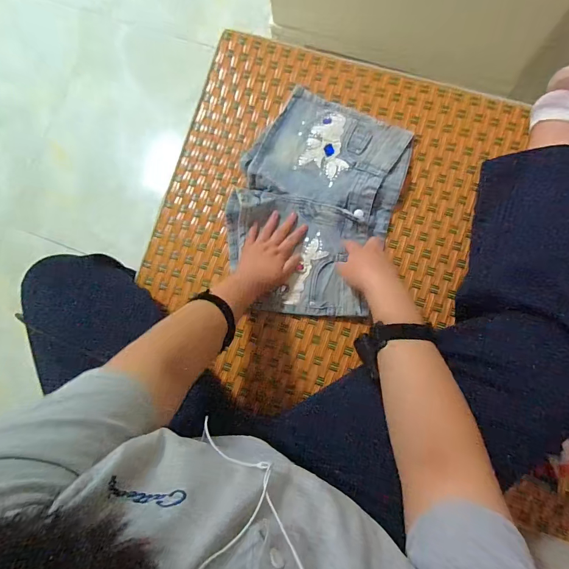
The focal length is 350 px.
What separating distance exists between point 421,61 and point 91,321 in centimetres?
113.2

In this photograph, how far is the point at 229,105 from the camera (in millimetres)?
708

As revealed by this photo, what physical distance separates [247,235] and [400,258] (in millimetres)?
279

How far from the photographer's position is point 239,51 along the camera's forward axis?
72.0cm

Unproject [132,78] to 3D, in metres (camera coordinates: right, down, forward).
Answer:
(-0.692, -0.932, 1.647)

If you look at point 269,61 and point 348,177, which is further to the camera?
point 269,61

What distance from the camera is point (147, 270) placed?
67.9 cm

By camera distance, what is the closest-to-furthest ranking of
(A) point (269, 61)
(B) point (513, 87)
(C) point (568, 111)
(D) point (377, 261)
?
(D) point (377, 261)
(C) point (568, 111)
(A) point (269, 61)
(B) point (513, 87)

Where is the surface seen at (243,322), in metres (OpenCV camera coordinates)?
(-0.074, 0.070, 0.640)

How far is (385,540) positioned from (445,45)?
3.970 feet

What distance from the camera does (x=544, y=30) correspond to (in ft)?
2.917

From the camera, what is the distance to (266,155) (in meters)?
0.664

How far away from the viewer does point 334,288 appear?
24.32 inches

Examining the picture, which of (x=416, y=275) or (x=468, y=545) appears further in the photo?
(x=416, y=275)

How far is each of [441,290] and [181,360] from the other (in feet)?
1.490

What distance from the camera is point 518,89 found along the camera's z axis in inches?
41.05

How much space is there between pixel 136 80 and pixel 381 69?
4.552 feet

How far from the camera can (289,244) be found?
24.85 inches

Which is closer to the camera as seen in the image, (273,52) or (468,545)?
(468,545)

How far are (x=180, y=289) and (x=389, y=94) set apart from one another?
537 millimetres

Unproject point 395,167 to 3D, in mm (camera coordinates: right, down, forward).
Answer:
(196, -205, 633)

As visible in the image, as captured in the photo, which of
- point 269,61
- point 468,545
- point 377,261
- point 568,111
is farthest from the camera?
point 269,61

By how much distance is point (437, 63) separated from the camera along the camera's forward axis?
106.6 centimetres
